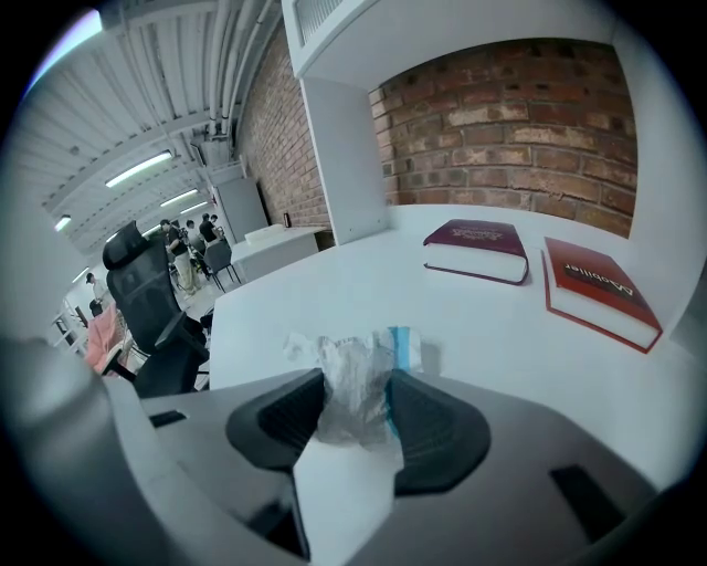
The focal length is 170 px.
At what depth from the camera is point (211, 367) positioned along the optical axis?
0.159m

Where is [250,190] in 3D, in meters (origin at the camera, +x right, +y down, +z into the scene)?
(-1.396, -1.276, 1.809)

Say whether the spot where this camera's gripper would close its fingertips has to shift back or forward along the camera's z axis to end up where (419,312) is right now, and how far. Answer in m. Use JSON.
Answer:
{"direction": "forward", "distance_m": 0.081}

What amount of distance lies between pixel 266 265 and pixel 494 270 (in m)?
1.007

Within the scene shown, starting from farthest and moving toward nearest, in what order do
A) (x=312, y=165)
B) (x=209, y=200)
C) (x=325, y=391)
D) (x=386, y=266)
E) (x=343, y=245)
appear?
(x=209, y=200) → (x=312, y=165) → (x=343, y=245) → (x=386, y=266) → (x=325, y=391)

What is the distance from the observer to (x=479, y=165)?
0.332m

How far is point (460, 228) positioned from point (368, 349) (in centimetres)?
31.9

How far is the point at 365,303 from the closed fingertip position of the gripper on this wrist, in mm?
122

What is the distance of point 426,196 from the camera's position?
0.502 metres

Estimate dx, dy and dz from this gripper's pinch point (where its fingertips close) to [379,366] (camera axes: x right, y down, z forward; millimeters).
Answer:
(23, 0, -1)

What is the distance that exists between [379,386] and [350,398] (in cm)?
2.1

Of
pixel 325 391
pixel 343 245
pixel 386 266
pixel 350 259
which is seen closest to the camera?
pixel 325 391

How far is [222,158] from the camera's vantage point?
93.71 inches

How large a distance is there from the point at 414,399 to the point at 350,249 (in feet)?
1.315

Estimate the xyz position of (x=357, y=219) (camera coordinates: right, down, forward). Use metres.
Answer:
(0.004, -0.215, 0.506)

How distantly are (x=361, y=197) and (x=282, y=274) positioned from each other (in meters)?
0.339

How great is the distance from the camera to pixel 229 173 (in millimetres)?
2028

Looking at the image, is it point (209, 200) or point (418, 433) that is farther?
point (209, 200)

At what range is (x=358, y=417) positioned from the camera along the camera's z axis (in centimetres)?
9.6

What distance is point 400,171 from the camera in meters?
0.525

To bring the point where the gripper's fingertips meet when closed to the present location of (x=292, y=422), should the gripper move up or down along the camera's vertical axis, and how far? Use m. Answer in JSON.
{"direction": "down", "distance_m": 0.017}

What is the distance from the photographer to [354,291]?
0.255 meters

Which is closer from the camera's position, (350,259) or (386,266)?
(386,266)

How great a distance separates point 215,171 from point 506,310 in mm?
3510

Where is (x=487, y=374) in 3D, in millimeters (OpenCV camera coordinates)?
(107, 70, 106)

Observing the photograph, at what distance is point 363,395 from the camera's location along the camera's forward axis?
3.93 inches

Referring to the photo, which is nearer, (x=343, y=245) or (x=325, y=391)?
(x=325, y=391)
